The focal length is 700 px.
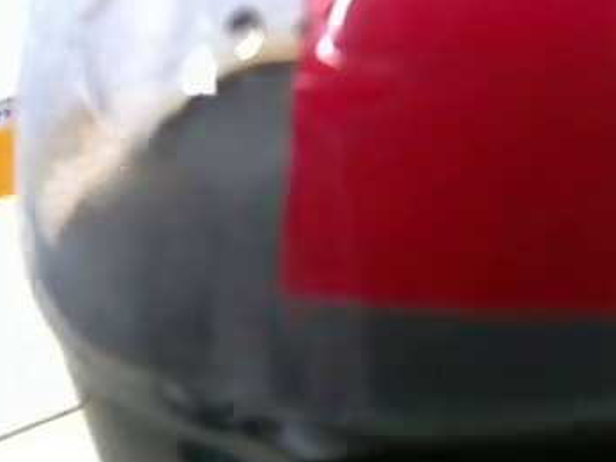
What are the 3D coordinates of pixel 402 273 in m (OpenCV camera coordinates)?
(0.019, 0.008, 0.134)

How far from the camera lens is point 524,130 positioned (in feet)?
0.454

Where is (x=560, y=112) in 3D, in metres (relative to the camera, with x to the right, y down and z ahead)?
(0.051, -0.024, 0.140)

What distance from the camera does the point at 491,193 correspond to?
0.442 feet

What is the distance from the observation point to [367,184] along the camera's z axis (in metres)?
0.143

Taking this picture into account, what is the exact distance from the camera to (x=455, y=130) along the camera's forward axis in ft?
0.462

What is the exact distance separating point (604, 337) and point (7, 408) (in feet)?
0.698

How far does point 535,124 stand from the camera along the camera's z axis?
0.455 ft

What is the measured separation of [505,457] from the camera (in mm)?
110

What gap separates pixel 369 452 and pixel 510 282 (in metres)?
0.042

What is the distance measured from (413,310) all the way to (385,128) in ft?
0.128

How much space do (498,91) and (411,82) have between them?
0.018 metres

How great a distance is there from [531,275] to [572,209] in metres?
0.016

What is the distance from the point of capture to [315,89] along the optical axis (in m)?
0.156

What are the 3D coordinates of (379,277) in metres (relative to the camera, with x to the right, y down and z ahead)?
(0.014, 0.009, 0.135)

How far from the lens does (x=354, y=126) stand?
14.8 cm

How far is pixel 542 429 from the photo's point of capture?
0.114 metres
